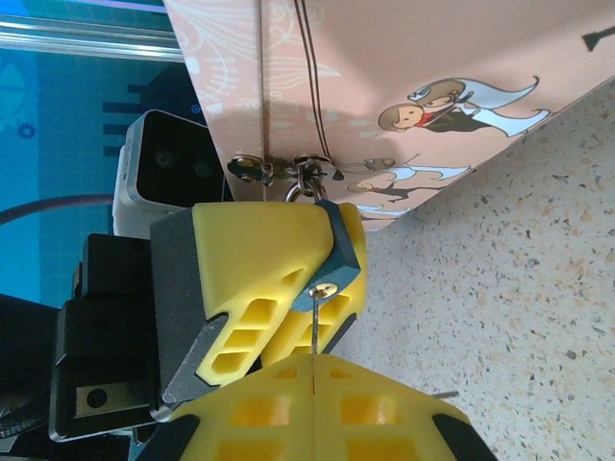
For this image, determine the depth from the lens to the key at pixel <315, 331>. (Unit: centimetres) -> about 11 centimetres
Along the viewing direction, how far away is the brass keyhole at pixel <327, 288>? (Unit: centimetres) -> about 10 centimetres
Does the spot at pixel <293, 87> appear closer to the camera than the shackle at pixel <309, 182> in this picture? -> yep
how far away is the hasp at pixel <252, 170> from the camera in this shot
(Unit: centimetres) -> about 12 centimetres
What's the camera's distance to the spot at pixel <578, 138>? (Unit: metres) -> about 0.13 metres
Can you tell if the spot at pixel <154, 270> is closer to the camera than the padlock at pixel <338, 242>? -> nope
